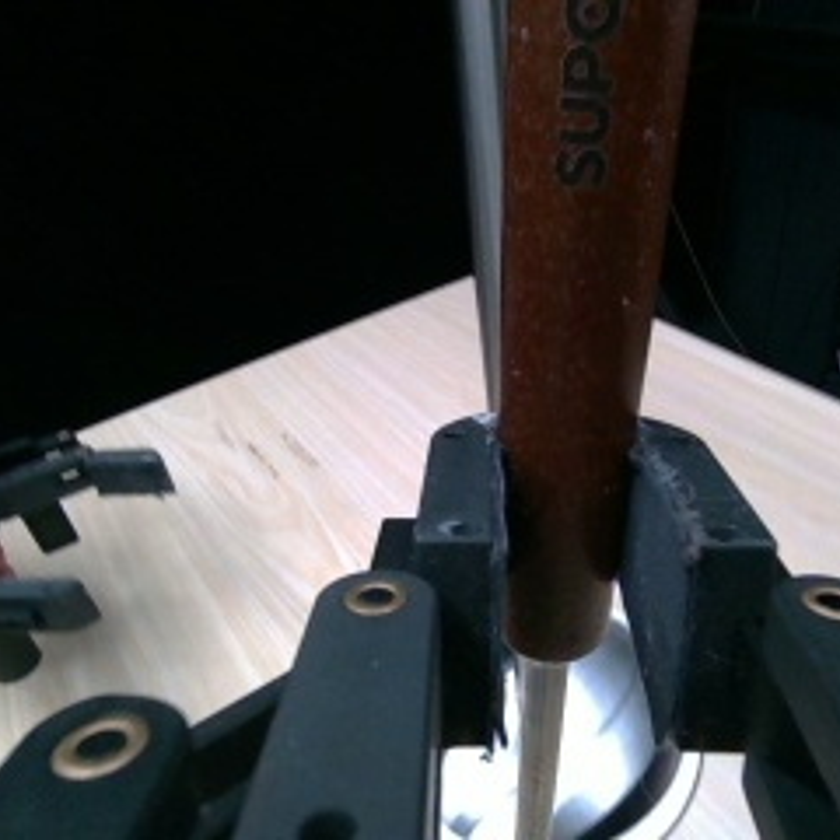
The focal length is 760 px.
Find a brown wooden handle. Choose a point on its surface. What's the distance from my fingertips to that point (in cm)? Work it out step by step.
Where the fingertips would meet: pixel (545, 464), depth ~ 11.2 cm
Brown wooden handle: pixel (596, 50), depth ~ 6.8 cm
Forward = object depth - fingertip depth = 6.8 - 11.2 = -4.4 cm
Right of the fingertips ~ 0.1 cm
Down from the fingertips ~ -4.0 cm
Straight-line distance = sqrt(forward**2 + right**2 + down**2) = sqrt((-4.4)**2 + 0.1**2 + (-4.0)**2) = 5.9 cm
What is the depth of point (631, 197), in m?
0.075
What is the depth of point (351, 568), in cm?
43.9
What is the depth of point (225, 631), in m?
0.411
